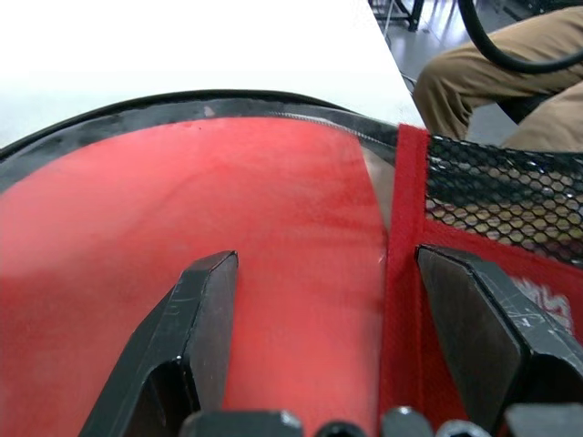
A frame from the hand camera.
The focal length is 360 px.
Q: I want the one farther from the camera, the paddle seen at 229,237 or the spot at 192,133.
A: The spot at 192,133
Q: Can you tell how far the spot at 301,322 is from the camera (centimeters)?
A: 10.2cm
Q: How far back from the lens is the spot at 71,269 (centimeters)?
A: 11.0cm
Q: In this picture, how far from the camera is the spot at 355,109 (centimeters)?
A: 18.0cm
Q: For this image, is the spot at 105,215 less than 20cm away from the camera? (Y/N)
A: Y
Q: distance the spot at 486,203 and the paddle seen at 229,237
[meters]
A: 0.090m
